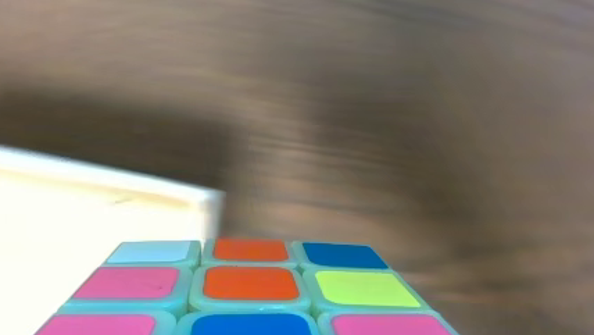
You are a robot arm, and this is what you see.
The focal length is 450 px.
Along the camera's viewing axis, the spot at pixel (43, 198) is 10.8 inches out.
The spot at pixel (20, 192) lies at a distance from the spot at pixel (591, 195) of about 15.1 inches.
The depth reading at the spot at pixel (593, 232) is 12.8 inches.
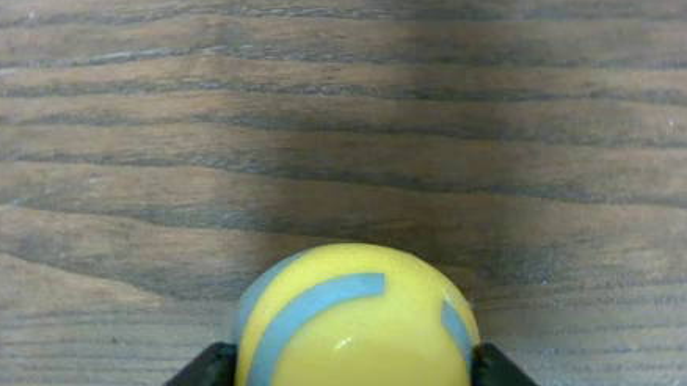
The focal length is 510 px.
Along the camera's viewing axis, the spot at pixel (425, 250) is 5.3 inches out.
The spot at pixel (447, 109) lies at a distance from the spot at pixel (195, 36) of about 3.0 inches.
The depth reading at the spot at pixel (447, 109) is 5.5 inches.
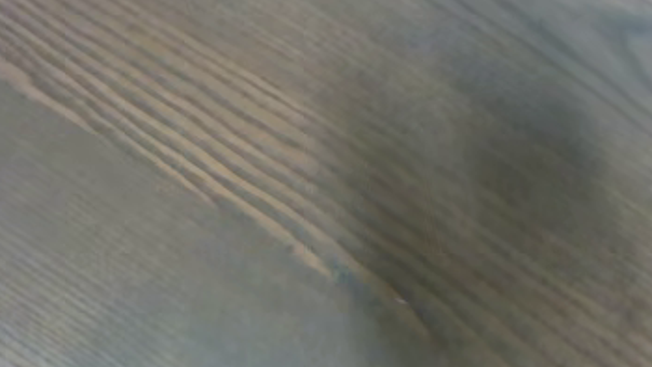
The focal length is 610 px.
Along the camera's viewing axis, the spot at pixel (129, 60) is 15.2 inches out.
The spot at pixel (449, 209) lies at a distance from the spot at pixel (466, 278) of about 1.7 inches.
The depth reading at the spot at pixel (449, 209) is 13.8 inches.
